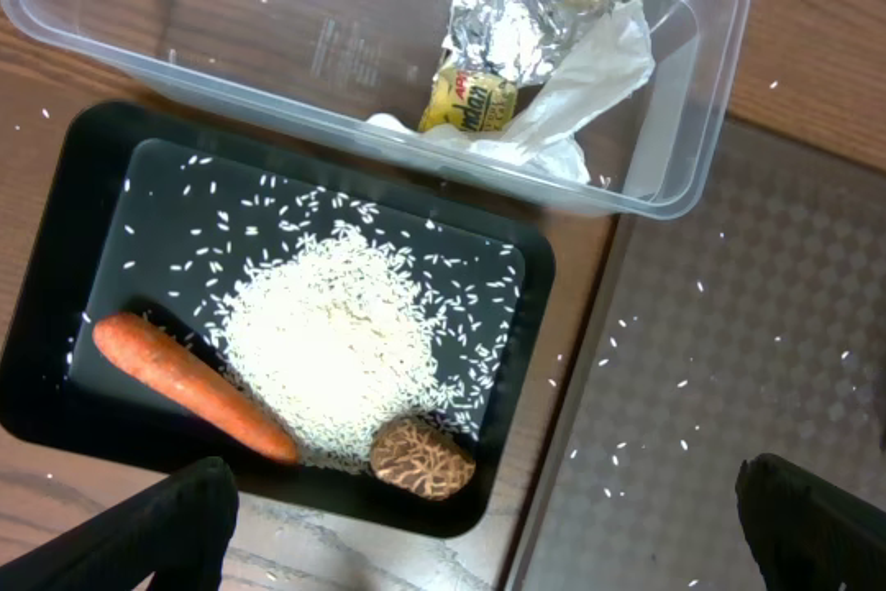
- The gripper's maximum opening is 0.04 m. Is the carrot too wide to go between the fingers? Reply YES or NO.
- NO
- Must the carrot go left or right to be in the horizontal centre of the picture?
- right
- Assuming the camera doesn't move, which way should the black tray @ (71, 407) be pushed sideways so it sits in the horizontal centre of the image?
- right
